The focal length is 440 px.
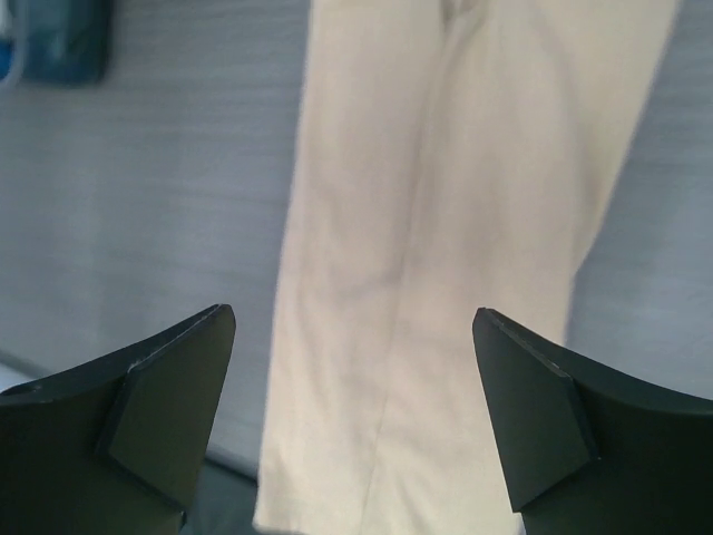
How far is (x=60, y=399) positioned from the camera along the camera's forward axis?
69 mm

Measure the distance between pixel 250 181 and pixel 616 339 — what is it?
0.277 m

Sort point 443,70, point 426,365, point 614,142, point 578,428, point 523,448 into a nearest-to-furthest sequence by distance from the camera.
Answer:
point 578,428
point 523,448
point 614,142
point 443,70
point 426,365

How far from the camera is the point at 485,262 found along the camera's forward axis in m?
0.277

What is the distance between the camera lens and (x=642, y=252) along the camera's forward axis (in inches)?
9.47

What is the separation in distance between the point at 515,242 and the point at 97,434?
244 millimetres

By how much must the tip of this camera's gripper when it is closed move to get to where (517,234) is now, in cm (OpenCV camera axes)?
(10.0, -3.8, 11.8)

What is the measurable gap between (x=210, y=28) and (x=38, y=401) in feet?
1.171

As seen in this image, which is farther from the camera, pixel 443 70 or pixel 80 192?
pixel 80 192

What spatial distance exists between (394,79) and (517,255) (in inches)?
5.50

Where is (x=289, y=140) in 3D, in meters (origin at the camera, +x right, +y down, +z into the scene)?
(-0.052, -0.094, 0.327)

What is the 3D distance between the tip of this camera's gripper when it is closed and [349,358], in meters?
0.185

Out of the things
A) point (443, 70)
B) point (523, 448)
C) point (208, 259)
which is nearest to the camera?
point (523, 448)

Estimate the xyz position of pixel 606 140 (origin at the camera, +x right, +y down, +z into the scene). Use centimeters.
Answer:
(13.9, -7.0, 24.1)

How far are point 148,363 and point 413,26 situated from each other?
0.877 ft

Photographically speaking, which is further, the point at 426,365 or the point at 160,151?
the point at 160,151

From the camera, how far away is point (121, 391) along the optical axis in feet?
0.270

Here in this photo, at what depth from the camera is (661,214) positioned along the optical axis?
235 mm

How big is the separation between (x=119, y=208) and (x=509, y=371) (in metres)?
0.408

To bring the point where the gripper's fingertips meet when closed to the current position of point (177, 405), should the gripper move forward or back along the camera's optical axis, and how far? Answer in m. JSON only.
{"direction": "back", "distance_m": 0.042}

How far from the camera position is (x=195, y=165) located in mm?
368

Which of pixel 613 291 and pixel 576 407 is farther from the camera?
pixel 613 291

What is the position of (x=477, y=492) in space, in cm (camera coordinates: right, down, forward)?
(8.2, 15.5, 29.8)

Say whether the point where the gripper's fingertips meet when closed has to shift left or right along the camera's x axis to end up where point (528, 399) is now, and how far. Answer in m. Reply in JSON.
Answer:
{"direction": "right", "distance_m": 0.043}

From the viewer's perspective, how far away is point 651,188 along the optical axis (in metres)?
0.235

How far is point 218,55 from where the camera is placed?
0.345m

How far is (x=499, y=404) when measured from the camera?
12.5 centimetres
